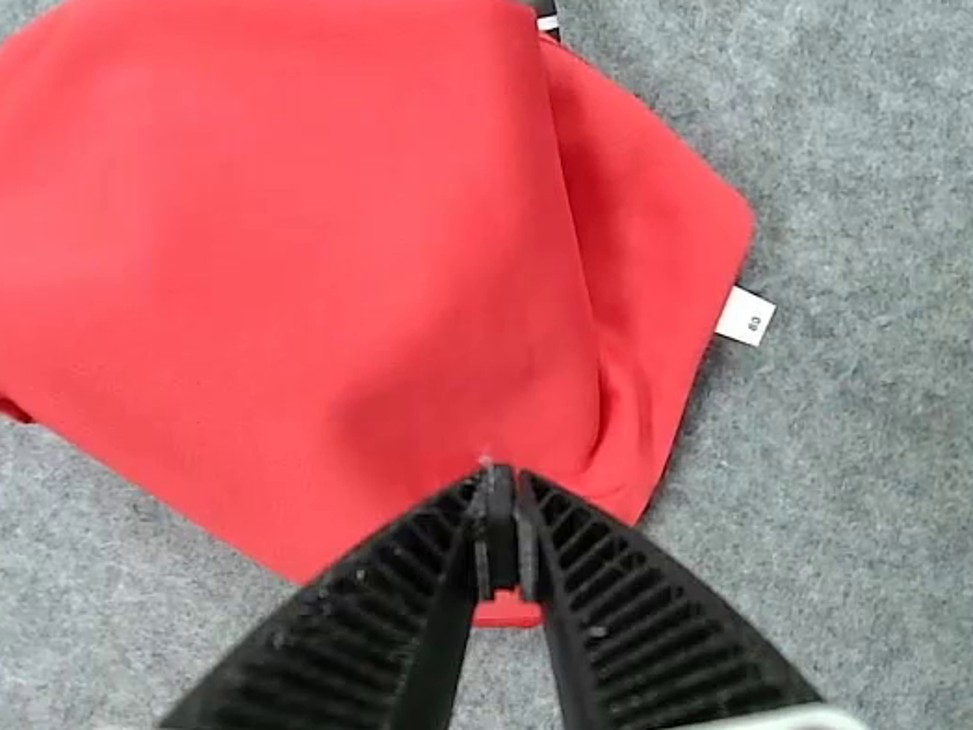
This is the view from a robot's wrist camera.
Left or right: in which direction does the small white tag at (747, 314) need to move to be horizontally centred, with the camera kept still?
left
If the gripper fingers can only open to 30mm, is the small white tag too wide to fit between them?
no
